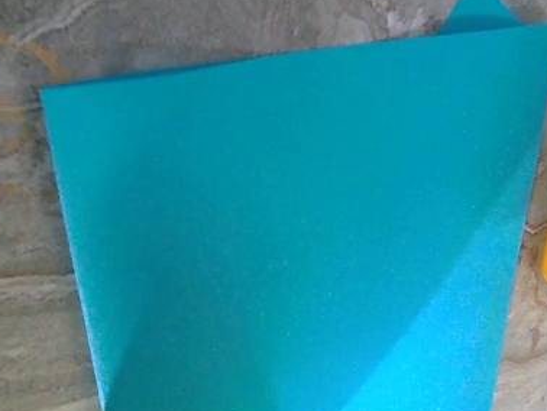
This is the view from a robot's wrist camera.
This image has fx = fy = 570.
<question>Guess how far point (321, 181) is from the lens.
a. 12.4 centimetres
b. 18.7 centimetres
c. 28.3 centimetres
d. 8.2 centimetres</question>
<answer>d</answer>
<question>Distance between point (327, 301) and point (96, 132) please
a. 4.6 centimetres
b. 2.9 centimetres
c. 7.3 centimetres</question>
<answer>a</answer>
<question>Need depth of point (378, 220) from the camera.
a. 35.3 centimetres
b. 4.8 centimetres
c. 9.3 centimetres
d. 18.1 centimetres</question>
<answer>c</answer>
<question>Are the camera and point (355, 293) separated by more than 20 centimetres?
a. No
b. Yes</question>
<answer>a</answer>
